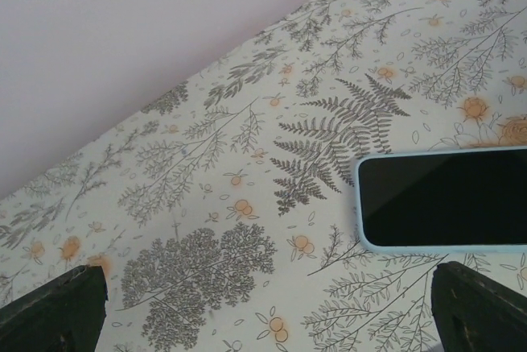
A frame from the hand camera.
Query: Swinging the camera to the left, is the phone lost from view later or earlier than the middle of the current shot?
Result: Earlier
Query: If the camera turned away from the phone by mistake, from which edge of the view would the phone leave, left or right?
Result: Right
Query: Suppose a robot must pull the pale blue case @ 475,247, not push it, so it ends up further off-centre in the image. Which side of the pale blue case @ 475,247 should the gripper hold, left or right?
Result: Right
